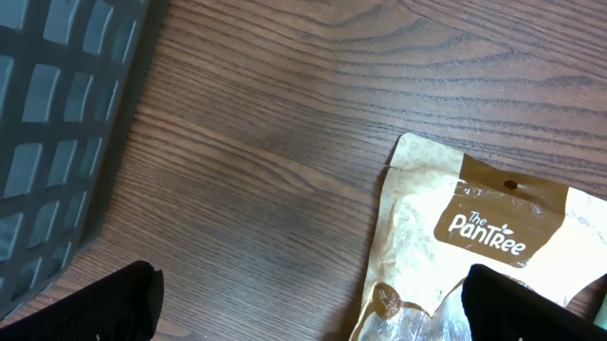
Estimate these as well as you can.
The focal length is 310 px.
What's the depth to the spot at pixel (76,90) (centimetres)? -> Approximately 15.1cm.
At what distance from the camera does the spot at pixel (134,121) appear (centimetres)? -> 23.3cm, roughly.
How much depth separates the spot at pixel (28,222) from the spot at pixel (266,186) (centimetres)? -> By about 7.7cm.
